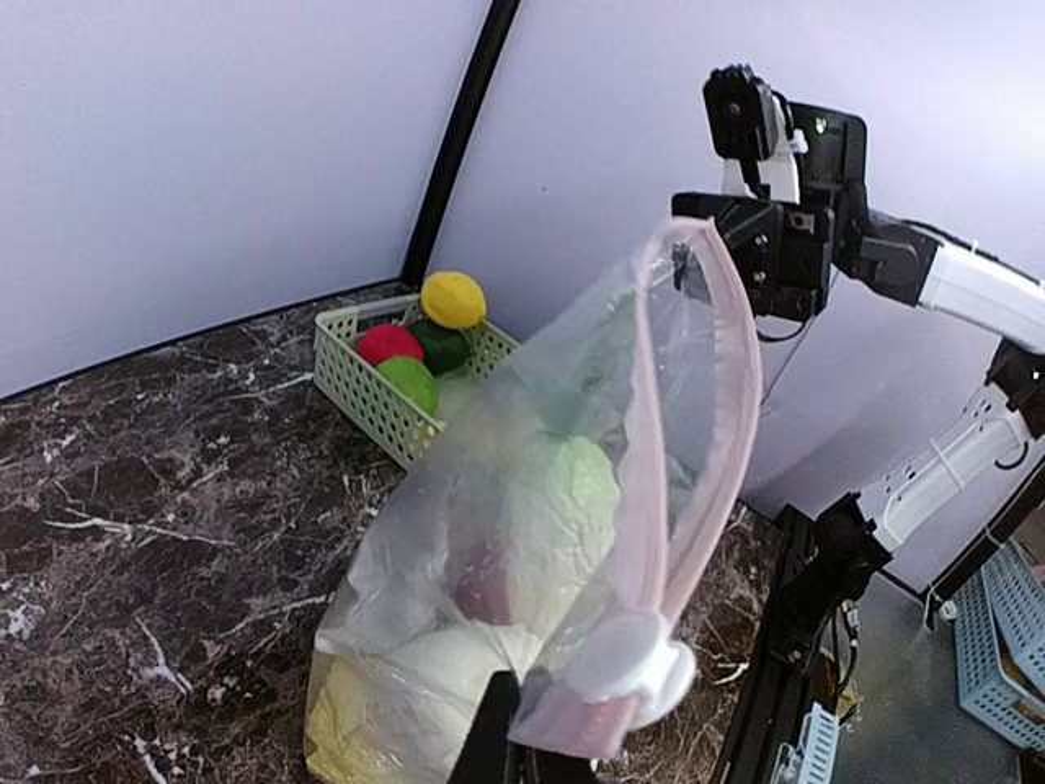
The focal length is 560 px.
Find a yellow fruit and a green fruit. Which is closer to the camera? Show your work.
Yellow fruit: at (451, 298), depth: about 64.7 cm
Green fruit: at (404, 371), depth: about 55.8 cm
Compare the depths: 55.8 < 64.7
Closer to the camera: green fruit
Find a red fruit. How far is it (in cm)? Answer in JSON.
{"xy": [386, 342], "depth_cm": 60.6}
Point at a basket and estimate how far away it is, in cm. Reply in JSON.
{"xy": [386, 415], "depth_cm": 54.0}
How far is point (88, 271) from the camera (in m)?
0.46
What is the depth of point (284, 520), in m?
0.45
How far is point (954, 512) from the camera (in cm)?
61.4
